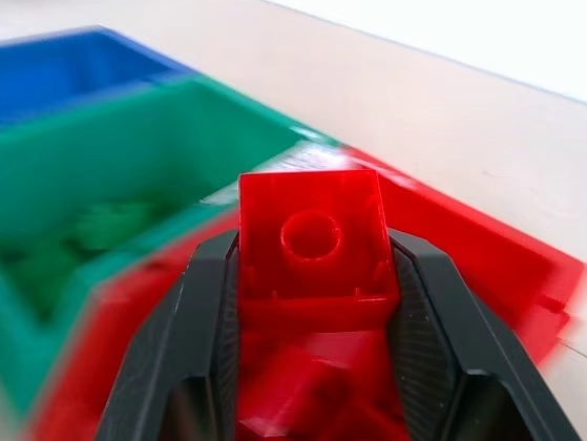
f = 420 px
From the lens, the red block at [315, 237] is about 0.09 meters away.
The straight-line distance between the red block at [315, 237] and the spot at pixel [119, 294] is 0.07 meters.
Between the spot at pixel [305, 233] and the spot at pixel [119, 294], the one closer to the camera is the spot at pixel [305, 233].
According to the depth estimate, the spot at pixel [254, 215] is 0.09 meters from the camera.
